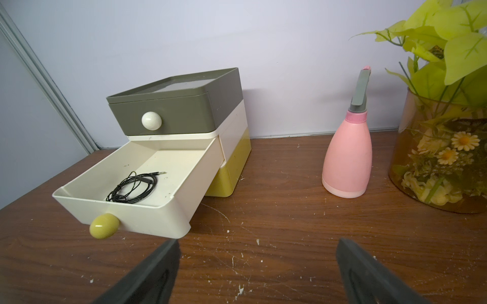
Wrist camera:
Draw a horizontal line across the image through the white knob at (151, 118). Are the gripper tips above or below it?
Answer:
Below
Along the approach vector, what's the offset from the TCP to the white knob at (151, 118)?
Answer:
21.8 centimetres
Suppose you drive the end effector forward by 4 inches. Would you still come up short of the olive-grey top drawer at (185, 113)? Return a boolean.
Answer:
True
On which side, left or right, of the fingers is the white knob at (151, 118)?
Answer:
Left
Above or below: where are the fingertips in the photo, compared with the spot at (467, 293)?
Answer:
Above
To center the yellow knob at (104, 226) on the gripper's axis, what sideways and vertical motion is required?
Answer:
Left 19.2 centimetres, then down 8.9 centimetres
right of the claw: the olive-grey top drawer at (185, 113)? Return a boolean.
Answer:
False
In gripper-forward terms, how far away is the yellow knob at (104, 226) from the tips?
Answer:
9.3 centimetres
